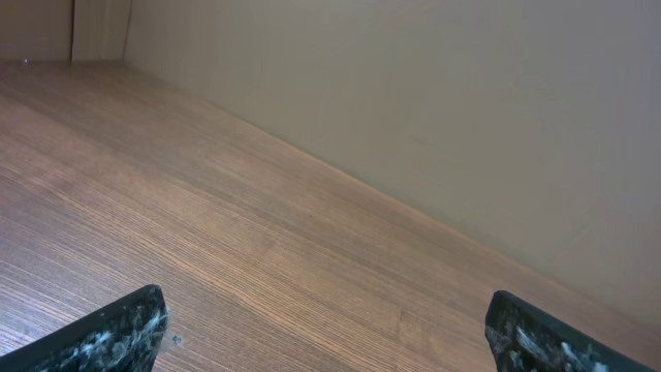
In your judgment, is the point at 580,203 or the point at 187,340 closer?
the point at 187,340

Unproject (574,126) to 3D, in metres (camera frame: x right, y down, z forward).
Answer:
(0.392, -0.097, 0.532)

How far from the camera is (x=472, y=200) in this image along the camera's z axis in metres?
0.616

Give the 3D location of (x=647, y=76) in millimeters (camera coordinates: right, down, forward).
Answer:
(465, -162, 488)

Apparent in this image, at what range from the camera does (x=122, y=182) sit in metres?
0.363

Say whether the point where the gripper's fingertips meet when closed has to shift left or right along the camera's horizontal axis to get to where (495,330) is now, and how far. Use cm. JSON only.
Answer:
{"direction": "right", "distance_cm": 4.6}

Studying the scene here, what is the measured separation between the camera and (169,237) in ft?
1.076

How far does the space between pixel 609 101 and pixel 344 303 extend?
20.13 inches

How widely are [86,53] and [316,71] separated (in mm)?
399

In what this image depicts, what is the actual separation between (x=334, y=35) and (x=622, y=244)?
24.41 inches

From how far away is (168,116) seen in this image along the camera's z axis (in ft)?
1.744

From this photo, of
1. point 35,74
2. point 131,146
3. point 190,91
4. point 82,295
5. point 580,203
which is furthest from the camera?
point 190,91

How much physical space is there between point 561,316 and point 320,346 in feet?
1.434

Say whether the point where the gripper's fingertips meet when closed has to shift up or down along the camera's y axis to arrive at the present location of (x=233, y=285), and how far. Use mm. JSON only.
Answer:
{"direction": "down", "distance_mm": 58}

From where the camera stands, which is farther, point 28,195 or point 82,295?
point 28,195

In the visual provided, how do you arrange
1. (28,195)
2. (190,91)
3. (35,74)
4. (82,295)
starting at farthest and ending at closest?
(190,91)
(35,74)
(28,195)
(82,295)

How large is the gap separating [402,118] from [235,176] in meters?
0.304

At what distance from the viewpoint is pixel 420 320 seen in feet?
1.238

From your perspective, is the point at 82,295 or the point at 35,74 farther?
the point at 35,74

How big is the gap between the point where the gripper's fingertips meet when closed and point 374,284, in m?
0.317

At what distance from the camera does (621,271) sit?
600 mm

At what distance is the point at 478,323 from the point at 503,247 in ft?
0.874

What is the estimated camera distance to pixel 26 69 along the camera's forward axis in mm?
472

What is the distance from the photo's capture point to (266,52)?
598mm

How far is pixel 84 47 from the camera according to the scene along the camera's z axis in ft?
1.849

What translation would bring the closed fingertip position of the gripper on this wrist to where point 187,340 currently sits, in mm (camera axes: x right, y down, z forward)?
(-108, 82, 156)

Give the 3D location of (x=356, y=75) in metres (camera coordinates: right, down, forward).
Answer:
(0.045, -0.193, 0.580)
